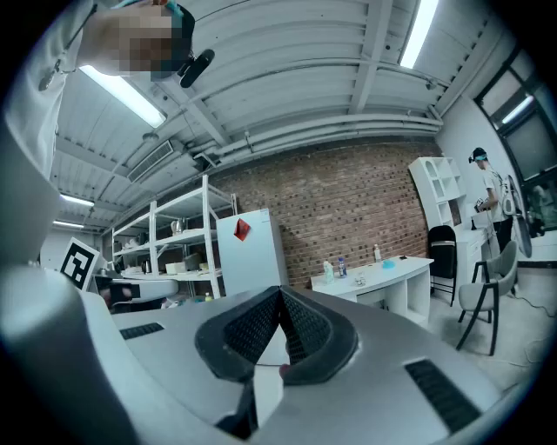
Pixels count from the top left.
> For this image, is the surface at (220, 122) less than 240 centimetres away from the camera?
yes
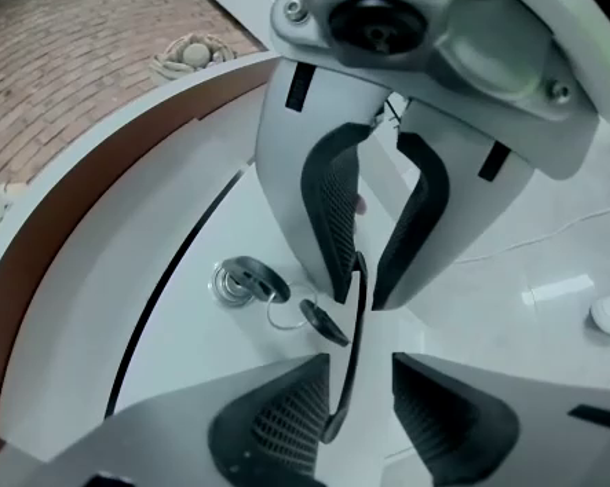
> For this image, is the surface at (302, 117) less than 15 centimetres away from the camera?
yes
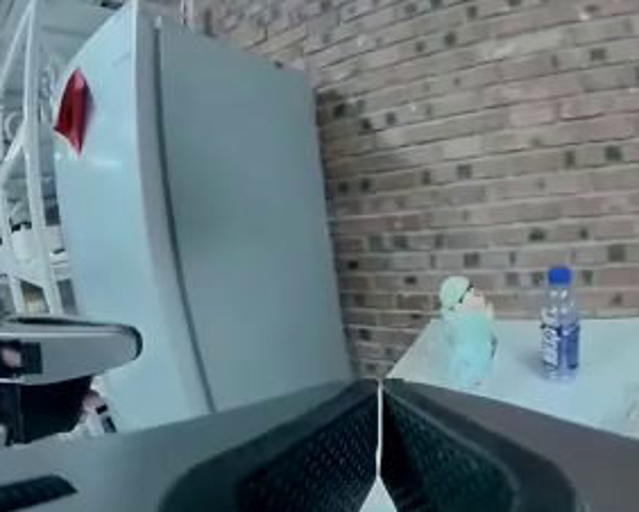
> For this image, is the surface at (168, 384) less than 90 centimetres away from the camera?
yes
